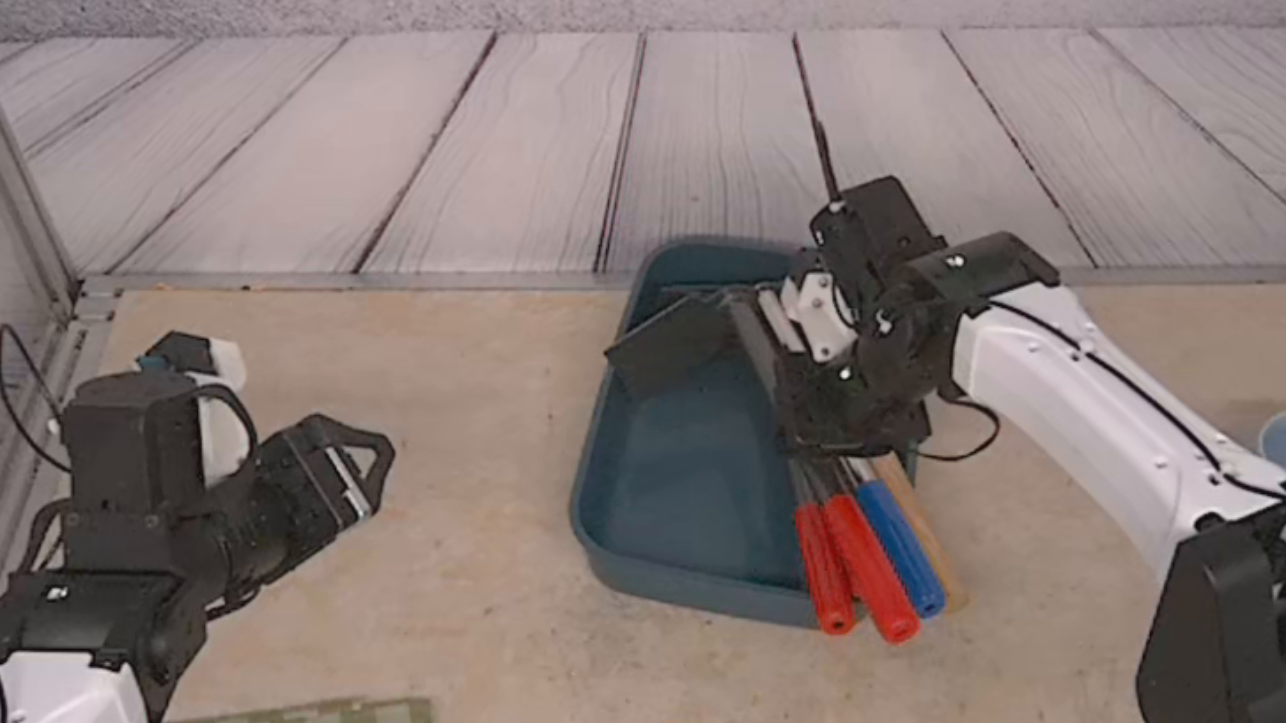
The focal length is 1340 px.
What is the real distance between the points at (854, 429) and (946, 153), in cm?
40.2
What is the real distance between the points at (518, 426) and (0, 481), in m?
0.452
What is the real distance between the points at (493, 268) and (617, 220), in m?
0.132
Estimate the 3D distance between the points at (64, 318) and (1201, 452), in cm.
102.4
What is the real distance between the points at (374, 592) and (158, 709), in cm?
44.0
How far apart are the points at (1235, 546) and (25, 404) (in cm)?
103.0
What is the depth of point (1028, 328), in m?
0.683
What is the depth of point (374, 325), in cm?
121.6
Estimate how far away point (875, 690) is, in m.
0.967
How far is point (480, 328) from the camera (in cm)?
121.6
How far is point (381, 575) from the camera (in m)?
1.040
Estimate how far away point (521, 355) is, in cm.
118.8
